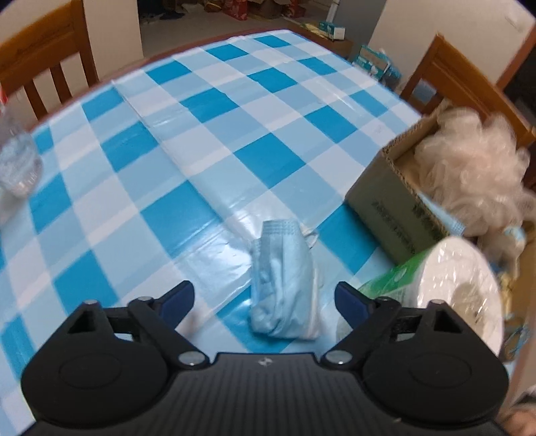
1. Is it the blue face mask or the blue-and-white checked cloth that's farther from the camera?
blue-and-white checked cloth
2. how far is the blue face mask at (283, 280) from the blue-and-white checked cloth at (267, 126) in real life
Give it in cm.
18.9
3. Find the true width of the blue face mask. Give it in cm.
4.9
